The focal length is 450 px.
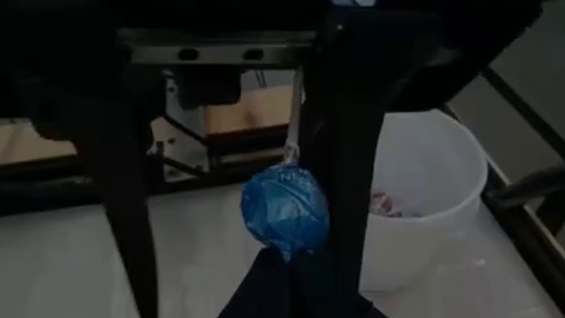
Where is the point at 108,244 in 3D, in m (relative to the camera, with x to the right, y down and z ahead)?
(-0.177, 0.087, 0.441)

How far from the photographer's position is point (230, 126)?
558 mm

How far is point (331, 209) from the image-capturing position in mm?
131

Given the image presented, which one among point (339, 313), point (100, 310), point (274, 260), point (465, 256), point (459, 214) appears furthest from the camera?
point (465, 256)

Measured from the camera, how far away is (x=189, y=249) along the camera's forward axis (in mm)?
436

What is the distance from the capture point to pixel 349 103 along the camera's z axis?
0.436 feet

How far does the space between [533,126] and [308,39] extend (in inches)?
81.19

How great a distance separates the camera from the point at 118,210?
0.380 ft

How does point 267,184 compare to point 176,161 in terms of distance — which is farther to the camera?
point 176,161

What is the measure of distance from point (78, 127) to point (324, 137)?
6.9 cm

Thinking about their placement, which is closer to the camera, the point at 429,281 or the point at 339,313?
the point at 339,313

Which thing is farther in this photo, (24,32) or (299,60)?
(299,60)

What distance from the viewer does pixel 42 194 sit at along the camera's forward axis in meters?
0.468

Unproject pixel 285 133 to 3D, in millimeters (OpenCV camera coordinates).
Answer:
(3, -30, 551)

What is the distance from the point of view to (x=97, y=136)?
4.42 inches

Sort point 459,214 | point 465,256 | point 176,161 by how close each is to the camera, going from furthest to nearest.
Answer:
point 176,161, point 465,256, point 459,214

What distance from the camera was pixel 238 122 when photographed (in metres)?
0.568

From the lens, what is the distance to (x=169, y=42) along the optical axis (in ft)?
0.440

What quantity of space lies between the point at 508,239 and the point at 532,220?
27 mm

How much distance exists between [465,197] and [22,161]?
491 millimetres

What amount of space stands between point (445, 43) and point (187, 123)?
435 mm

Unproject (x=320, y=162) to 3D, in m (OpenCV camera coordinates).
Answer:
(0.011, 0.001, 0.138)

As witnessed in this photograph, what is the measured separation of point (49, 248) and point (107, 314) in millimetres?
112
